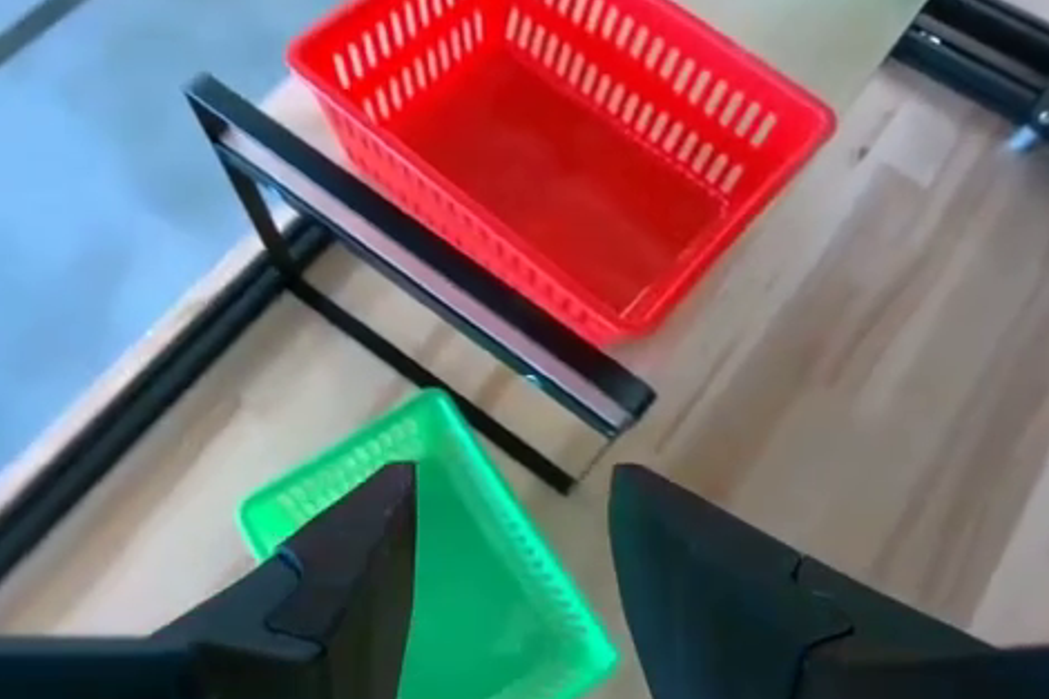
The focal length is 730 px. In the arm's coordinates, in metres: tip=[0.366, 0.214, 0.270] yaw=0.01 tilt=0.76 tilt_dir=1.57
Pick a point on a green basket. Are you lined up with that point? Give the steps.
Green basket: at (456, 579)
Where the gripper would land if lowered straight down: (478, 633)
Gap right in the picture: about -0.012 m
Gap up in the picture: about 0.026 m
Picture right, in the arm's axes = (cos(yaw), sin(yaw)) = (cos(0.01), sin(0.01)) = (1.000, 0.010)
Picture up, in the arm's axes = (-sin(yaw), cos(yaw)) = (-0.010, 1.000)
Move = gap right * picture right + gap up * picture up = -0.012 * (1.000, 0.010) + 0.026 * (-0.010, 1.000) = (-0.012, 0.026) m
New position = tip + move = (0.366, 0.214) + (-0.012, 0.026) = (0.354, 0.240) m
Length of the move = sqrt((-0.012)^2 + 0.026^2) = 0.029 m
Lined up (within 0.02 m)? 0.029 >= 0.02, so no
